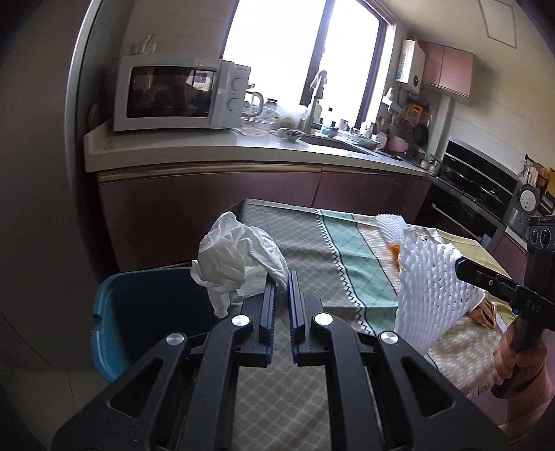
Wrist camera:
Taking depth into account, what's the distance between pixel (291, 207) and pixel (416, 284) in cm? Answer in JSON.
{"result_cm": 34.5}
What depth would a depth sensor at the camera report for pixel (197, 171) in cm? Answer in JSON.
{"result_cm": 50.9}
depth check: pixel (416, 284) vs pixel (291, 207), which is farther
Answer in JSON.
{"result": "pixel (291, 207)"}
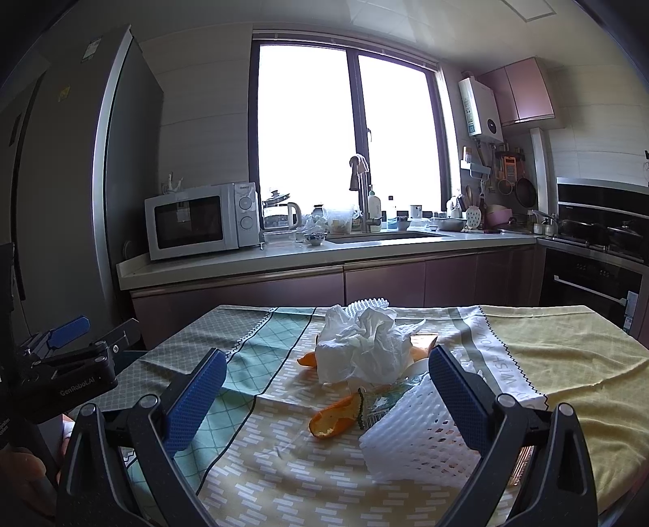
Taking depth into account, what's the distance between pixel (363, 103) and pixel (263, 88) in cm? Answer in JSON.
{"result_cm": 66.6}
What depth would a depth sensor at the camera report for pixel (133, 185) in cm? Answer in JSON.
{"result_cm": 72.5}
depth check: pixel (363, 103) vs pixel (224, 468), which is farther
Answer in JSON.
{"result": "pixel (363, 103)"}
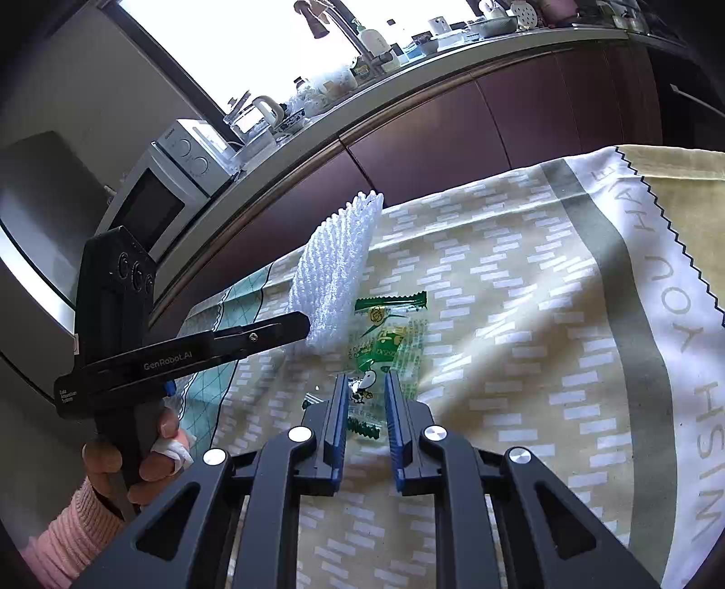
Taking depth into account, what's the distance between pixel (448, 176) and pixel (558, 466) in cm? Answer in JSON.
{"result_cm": 60.6}
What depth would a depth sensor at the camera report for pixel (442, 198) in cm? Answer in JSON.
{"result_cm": 19.4}
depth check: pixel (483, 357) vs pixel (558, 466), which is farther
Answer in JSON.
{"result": "pixel (483, 357)"}
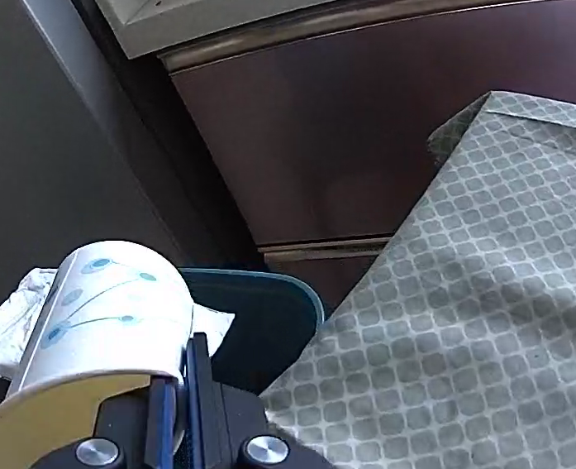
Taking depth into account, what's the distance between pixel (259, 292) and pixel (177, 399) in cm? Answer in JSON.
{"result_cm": 27.1}
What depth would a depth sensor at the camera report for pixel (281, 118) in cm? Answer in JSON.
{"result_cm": 57.5}
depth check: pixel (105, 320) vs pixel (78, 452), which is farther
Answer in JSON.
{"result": "pixel (105, 320)"}
